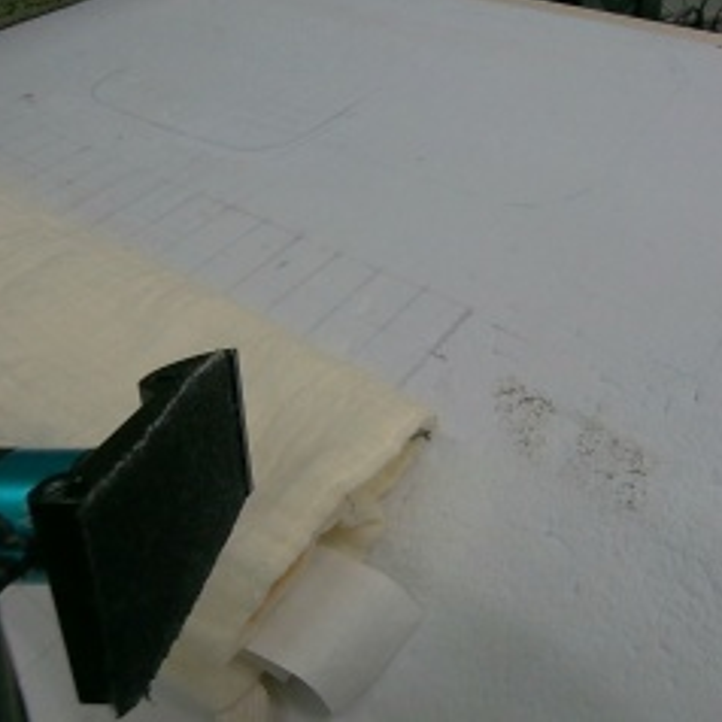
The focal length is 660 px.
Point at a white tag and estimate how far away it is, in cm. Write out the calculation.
Pixel: (332, 632)
Edges: (284, 594), (383, 668)
Size in the image = √((383 − 284)² + (668 − 594)²) = 124 px
Physical size ≈ 2.8 cm
Depth = focal length × physical size / size in the image = 660 × 2.8 / 124 = 14.9 cm
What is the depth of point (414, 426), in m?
0.17
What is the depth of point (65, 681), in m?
0.14
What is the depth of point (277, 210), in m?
0.27
